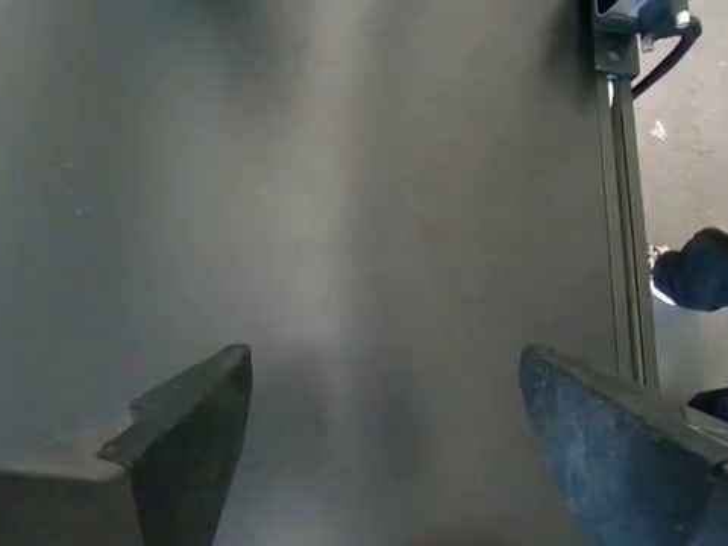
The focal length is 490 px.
What's the depth to pixel x=184, y=96? -> It's 207 mm away.
what is distance of pixel x=505, y=208 to the camera -> Around 224 mm.
depth from camera for pixel x=91, y=38 -> 205 mm from the camera.
Guess how far pixel x=178, y=34 is from the lens. -> Somewhere near 213 mm.
Distance of pixel x=106, y=246 from the lens? -> Depth: 189 mm.
whether pixel x=105, y=29 is farther from the viewer than pixel x=190, y=382
Answer yes or no. -> yes
